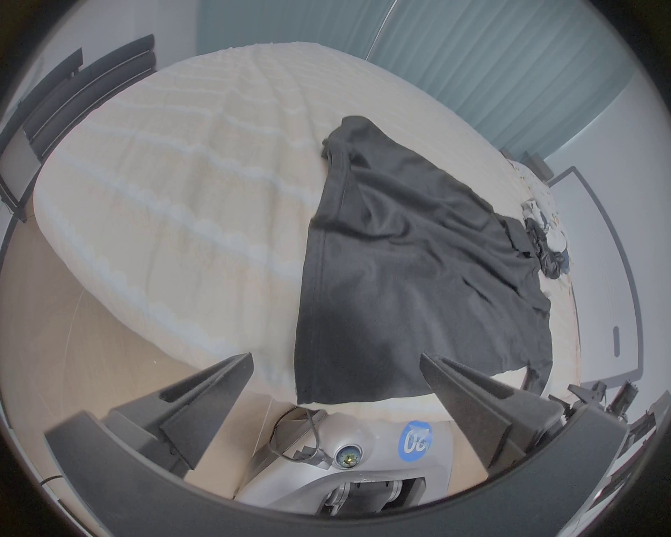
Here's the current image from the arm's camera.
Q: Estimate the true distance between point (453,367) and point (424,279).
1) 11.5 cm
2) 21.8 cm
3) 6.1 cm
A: 1)
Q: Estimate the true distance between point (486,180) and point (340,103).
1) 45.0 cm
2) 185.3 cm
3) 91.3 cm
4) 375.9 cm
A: 1)
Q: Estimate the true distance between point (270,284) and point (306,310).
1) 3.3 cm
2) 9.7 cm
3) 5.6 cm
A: 1)
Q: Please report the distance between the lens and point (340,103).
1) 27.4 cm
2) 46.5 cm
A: 1)
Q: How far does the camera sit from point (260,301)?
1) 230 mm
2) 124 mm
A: 2)
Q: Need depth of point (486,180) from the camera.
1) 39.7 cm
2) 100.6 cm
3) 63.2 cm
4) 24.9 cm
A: 1)
